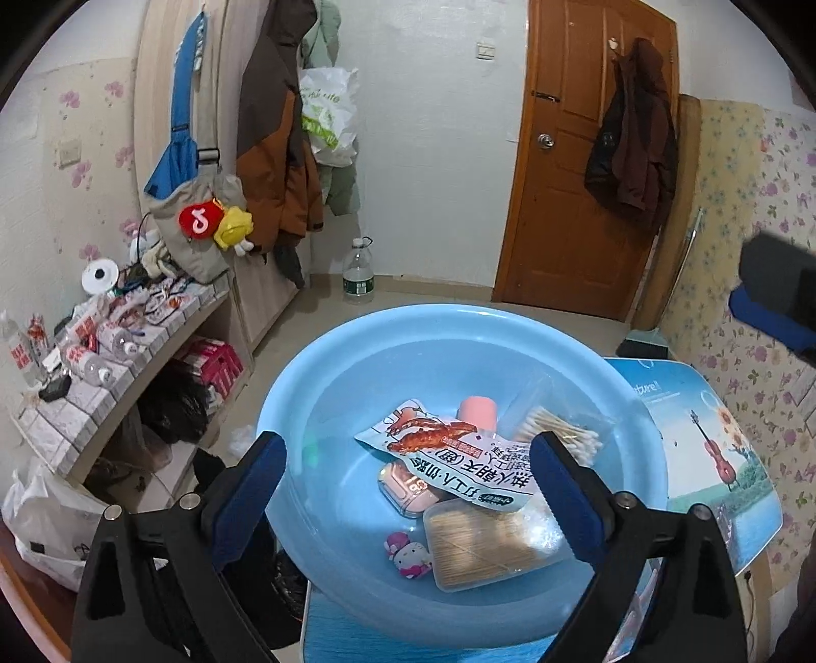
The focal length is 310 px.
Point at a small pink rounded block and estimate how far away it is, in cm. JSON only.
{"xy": [478, 411], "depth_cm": 26.2}
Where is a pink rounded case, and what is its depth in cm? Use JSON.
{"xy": [403, 490], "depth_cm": 20.4}
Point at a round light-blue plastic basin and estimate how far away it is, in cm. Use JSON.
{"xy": [332, 357], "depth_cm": 22.9}
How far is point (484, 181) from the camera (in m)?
1.322
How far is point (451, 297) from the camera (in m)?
1.673
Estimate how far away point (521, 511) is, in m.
0.182
